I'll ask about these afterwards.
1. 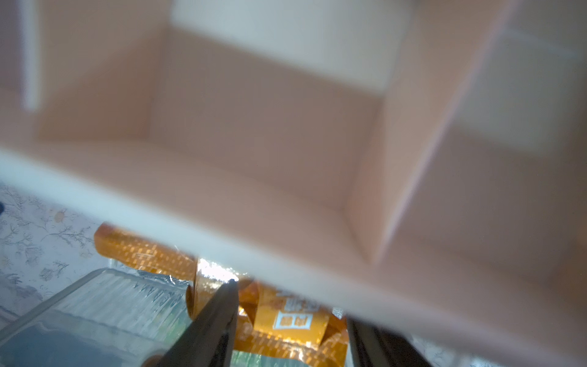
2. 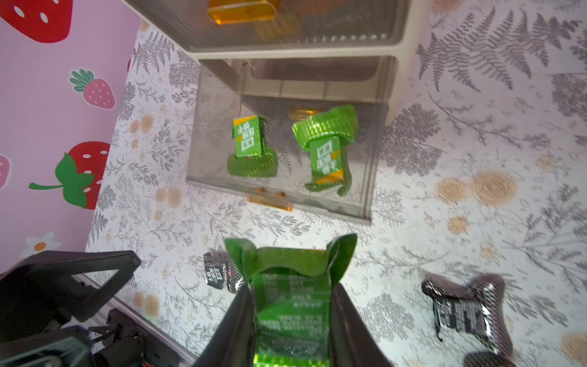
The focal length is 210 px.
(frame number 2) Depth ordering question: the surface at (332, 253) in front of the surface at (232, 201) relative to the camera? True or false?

True

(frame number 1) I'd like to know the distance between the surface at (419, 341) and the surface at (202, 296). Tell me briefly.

About 0.352 m, straight-line.

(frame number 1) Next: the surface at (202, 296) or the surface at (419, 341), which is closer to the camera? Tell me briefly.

The surface at (202, 296), I think.

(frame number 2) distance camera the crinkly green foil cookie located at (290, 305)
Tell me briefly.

Roughly 0.076 m from the viewpoint.

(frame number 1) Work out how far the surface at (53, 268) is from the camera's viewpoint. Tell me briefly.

0.328 m.

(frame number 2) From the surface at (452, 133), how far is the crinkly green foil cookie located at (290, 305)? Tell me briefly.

Roughly 0.290 m.

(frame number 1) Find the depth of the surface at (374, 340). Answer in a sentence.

The depth is 0.073 m.

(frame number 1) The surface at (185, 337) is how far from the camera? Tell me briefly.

0.066 m from the camera.

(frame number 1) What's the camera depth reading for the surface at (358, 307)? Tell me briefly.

Approximately 0.064 m.

